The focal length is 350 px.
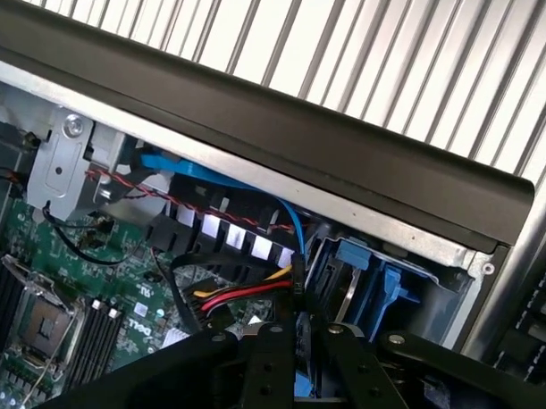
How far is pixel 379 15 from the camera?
329mm

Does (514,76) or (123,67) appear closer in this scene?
(123,67)

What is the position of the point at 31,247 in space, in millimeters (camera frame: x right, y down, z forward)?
(-268, 48, 385)

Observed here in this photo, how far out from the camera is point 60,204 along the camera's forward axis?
0.278 meters

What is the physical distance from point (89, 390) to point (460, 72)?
35.7 centimetres

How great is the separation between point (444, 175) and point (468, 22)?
0.787 feet

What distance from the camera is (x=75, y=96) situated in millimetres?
194

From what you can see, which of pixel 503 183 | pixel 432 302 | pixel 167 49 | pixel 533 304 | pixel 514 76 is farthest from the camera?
pixel 167 49

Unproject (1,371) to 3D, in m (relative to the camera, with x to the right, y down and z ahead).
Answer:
(-0.309, 0.191, 0.393)

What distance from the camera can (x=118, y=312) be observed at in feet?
1.146

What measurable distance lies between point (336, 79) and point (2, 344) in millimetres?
466

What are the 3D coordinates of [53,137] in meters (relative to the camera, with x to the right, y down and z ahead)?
(-0.176, -0.054, 0.279)

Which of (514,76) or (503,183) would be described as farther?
(514,76)

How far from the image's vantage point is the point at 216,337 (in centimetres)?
10.1

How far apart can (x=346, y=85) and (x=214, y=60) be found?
137 millimetres

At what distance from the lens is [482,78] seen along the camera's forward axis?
1.027 feet

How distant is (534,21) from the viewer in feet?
0.997

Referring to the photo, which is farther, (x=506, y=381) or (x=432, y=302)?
(x=432, y=302)

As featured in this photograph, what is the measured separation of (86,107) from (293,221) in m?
0.138

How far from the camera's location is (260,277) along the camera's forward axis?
9.89 inches

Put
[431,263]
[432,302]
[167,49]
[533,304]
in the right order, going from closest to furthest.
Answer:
1. [431,263]
2. [432,302]
3. [533,304]
4. [167,49]

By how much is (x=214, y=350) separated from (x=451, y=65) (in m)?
0.330

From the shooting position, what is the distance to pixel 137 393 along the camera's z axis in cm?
7.6
